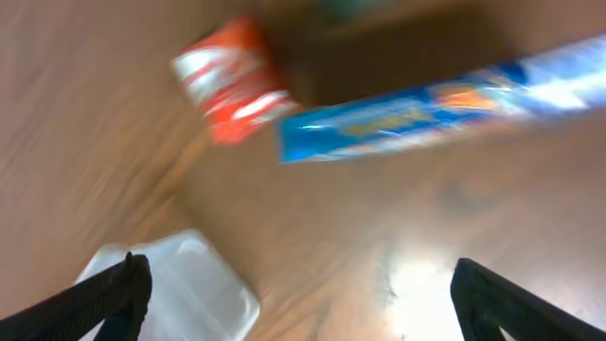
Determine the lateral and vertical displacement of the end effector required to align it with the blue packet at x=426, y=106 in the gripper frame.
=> right by 5.8 centimetres / up by 3.9 centimetres
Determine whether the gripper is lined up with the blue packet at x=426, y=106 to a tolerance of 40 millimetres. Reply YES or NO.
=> NO
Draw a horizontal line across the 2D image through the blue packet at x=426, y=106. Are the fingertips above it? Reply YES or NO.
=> NO
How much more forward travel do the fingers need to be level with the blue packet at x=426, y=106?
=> ~7.0 centimetres
